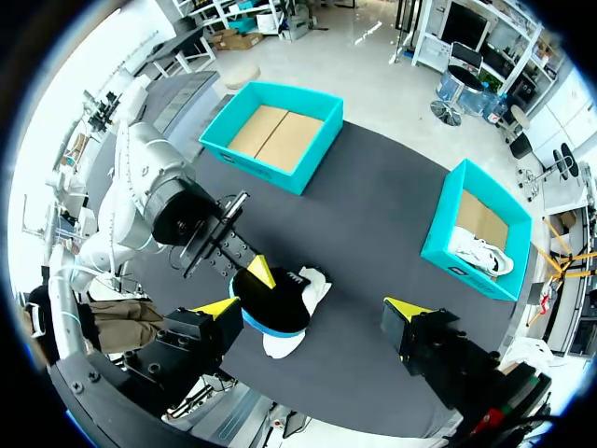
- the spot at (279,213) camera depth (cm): 57.9
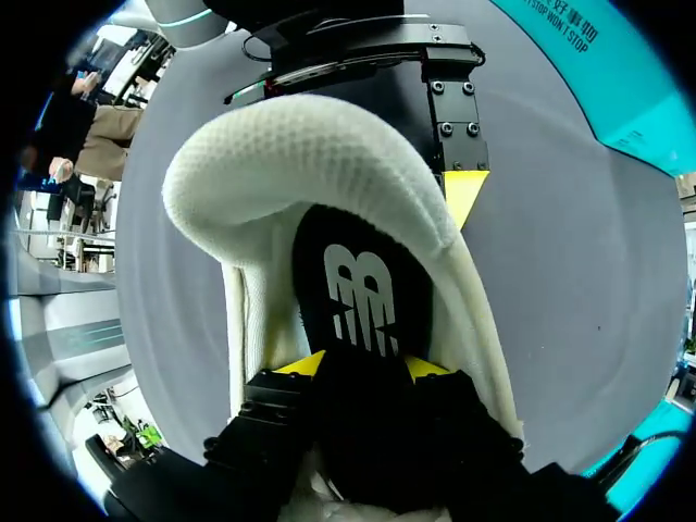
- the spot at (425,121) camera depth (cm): 12.7
